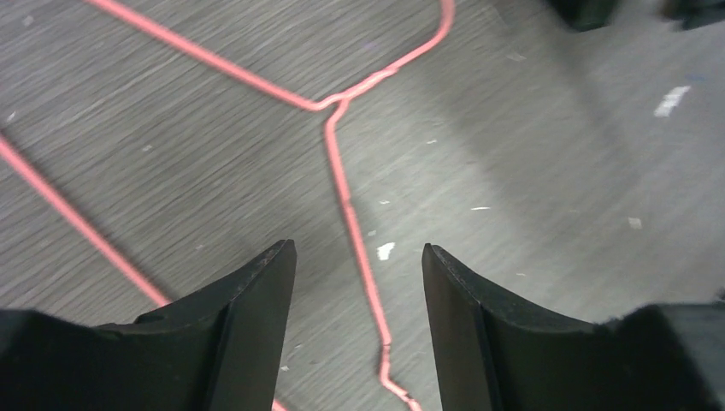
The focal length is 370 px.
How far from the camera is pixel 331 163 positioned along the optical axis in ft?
0.65

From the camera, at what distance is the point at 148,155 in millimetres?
175

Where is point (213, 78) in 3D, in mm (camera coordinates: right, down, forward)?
(-73, -64, 181)

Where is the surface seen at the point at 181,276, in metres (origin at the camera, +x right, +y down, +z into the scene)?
(-0.089, 0.034, 0.182)

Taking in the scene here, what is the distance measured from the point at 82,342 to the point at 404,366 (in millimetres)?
200

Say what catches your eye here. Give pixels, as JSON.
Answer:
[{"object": "pink wire hanger", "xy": [364, 85]}]

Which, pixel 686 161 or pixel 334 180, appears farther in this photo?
pixel 686 161

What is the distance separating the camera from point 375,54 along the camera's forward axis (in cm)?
20.2

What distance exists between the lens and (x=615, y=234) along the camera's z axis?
0.25m

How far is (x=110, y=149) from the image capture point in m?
0.17

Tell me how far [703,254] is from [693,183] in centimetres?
5.5

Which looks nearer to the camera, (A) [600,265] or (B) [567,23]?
(B) [567,23]

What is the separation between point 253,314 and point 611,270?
0.845 ft

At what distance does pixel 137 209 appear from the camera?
0.17 metres

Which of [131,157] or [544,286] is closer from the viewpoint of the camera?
[131,157]

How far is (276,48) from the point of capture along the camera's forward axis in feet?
0.62

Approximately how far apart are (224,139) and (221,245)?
0.174ft

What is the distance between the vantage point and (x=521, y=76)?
227 millimetres
